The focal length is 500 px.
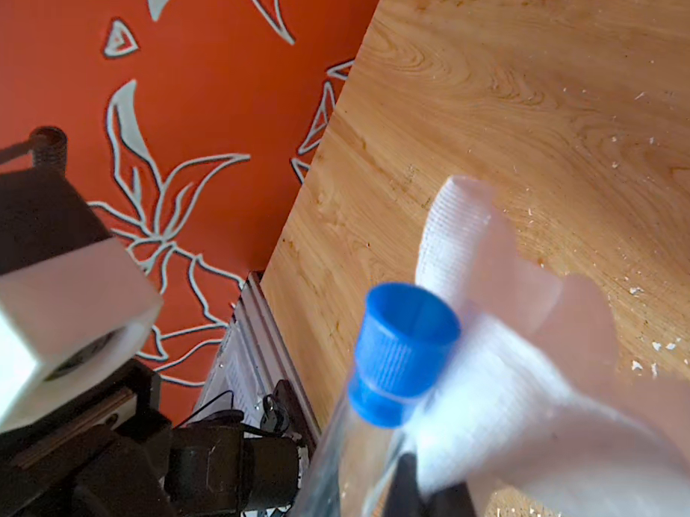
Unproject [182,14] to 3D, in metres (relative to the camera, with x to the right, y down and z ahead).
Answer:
(-0.196, -0.282, 0.629)

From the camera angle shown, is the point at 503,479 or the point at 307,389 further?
the point at 307,389

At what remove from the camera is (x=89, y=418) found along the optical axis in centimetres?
17.5

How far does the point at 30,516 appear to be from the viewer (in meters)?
0.162

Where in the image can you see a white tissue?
[541, 398]

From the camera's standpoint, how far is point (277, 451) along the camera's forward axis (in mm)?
557

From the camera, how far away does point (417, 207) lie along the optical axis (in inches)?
19.58

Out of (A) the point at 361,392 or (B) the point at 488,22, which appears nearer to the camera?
(A) the point at 361,392

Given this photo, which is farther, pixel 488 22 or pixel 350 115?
pixel 350 115

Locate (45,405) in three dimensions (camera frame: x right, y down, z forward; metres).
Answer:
(-0.067, 0.030, 0.134)

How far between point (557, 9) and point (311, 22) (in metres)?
0.393

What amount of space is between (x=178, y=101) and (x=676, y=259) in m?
0.607

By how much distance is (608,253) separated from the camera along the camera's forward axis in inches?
12.25

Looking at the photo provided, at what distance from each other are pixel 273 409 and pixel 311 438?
0.076 m

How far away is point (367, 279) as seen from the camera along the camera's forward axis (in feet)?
1.805

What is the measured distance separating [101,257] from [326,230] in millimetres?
516

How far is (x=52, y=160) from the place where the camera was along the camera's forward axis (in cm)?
14.2

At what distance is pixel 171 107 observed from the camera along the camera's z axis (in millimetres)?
678
